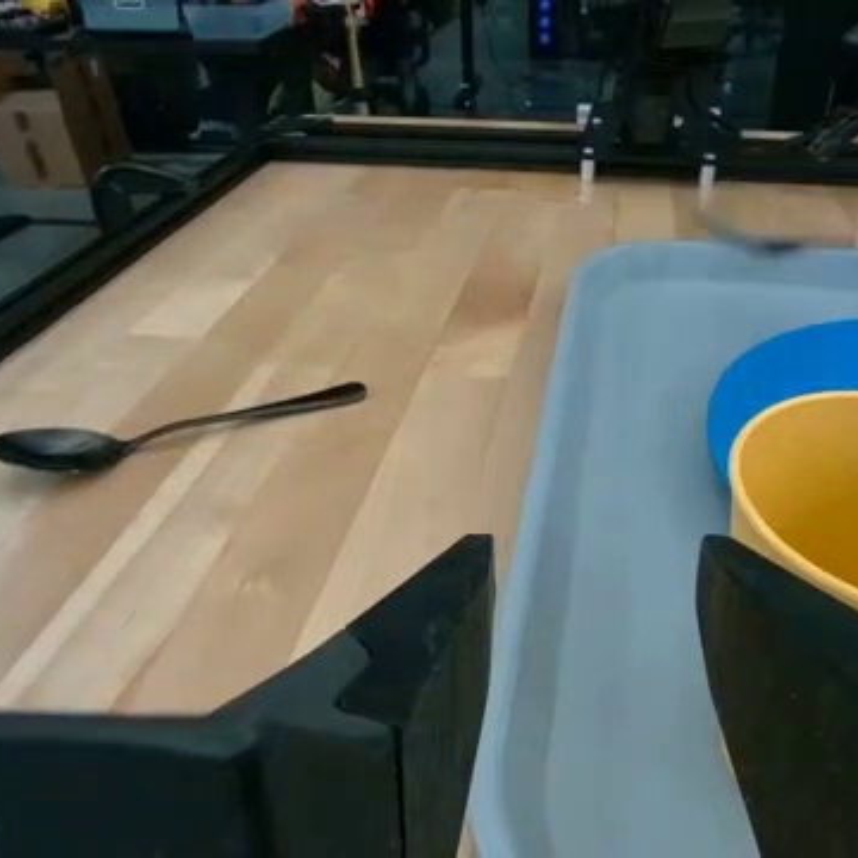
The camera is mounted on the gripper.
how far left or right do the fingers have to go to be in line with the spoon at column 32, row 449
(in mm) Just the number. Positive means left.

+224

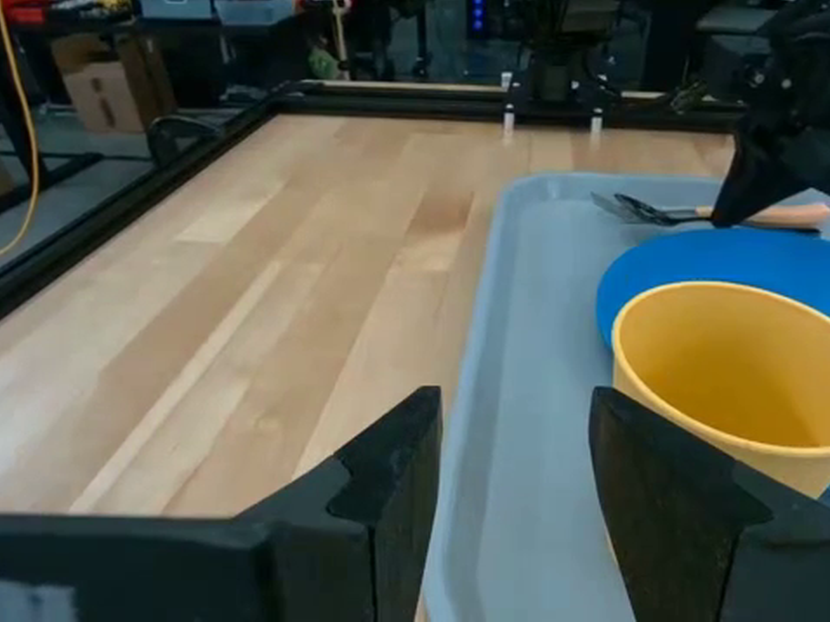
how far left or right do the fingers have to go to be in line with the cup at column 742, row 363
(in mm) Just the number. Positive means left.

-94

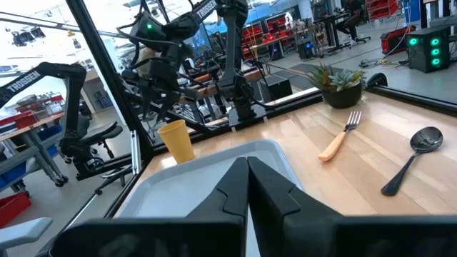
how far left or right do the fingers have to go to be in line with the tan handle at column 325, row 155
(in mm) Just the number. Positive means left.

-177

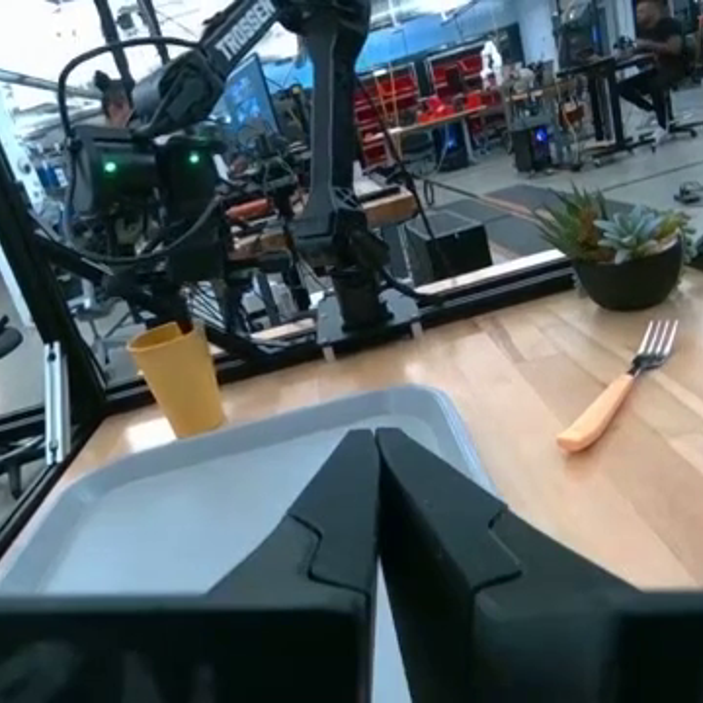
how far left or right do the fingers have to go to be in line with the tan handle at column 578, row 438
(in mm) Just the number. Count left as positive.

-169

